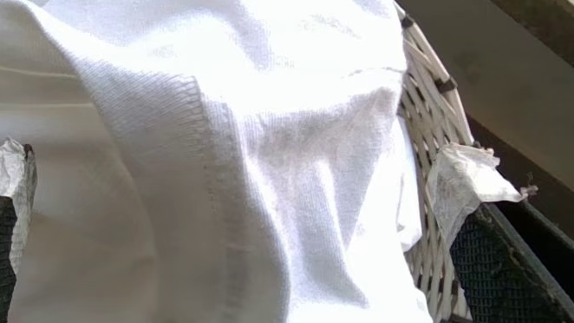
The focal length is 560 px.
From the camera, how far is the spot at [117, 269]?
0.168 metres
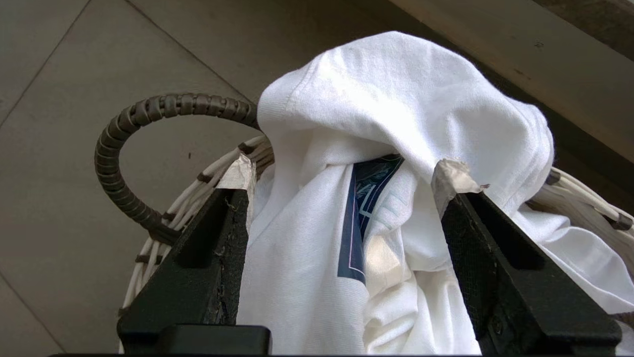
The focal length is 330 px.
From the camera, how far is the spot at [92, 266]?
0.655 metres
